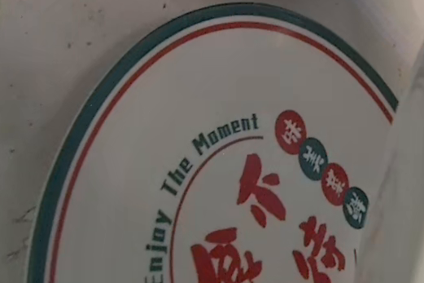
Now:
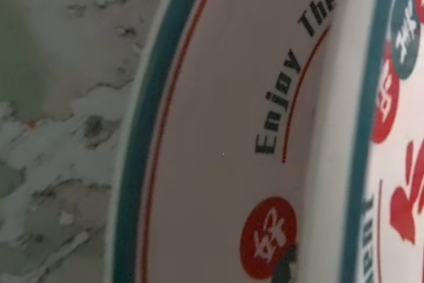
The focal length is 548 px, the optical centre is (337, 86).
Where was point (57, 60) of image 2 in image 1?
out of view
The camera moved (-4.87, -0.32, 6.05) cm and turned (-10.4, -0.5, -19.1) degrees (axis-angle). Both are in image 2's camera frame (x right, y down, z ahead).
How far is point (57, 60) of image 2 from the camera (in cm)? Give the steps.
Same point in image 1: out of view, so can't triangulate
Estimated depth ≈ 9.7 cm
